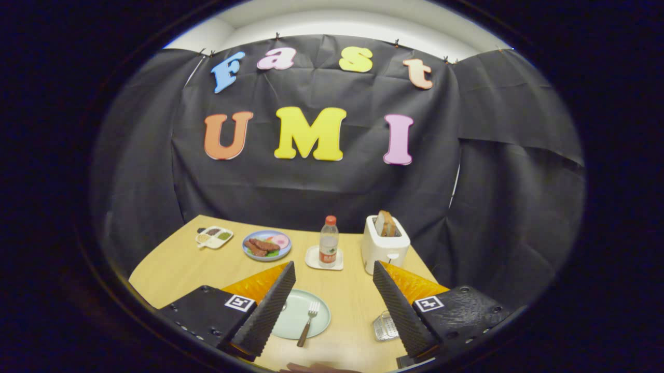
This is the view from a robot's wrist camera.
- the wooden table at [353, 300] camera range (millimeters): 385
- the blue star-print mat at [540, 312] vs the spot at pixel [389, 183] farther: No blue star-print mat in view.
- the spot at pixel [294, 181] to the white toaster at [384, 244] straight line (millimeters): 550
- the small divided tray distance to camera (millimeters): 572
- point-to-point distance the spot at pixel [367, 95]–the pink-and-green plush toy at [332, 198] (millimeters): No pink-and-green plush toy in this image.
